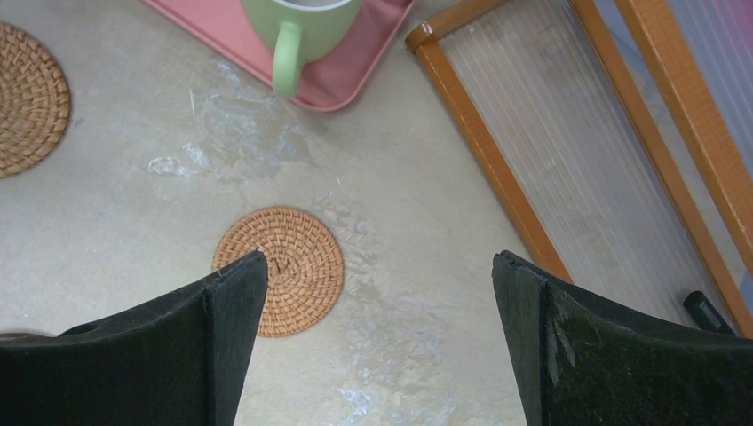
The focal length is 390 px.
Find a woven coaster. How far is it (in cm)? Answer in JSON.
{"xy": [281, 231], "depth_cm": 29.7}
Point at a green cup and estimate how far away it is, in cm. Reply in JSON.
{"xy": [299, 28], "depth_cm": 21.8}
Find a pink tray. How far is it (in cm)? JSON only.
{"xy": [212, 18], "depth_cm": 28.7}
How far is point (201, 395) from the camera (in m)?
0.095
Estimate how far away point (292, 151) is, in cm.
30.5
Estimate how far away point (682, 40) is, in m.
0.205
